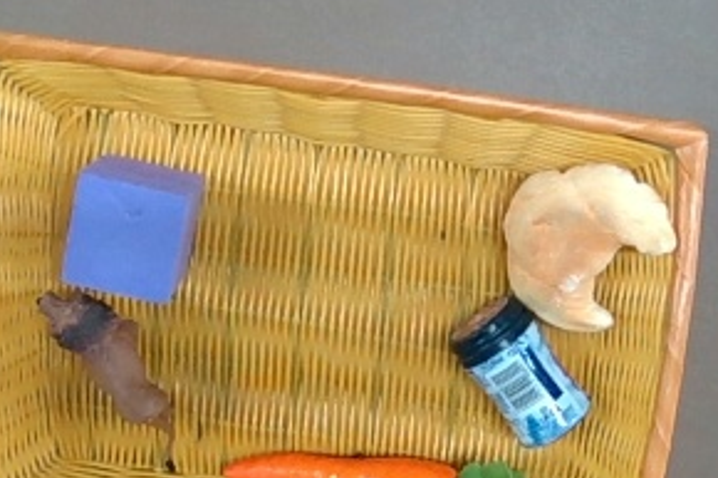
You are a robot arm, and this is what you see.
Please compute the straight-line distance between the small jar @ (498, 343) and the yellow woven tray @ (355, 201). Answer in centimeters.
11.7 centimeters.
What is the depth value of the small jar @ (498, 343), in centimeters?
53.8 centimeters.
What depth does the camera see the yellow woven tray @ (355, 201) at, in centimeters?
56.1 centimeters.
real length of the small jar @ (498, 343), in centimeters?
8.4 centimeters.
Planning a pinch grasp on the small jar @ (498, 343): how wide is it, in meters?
0.042 meters.
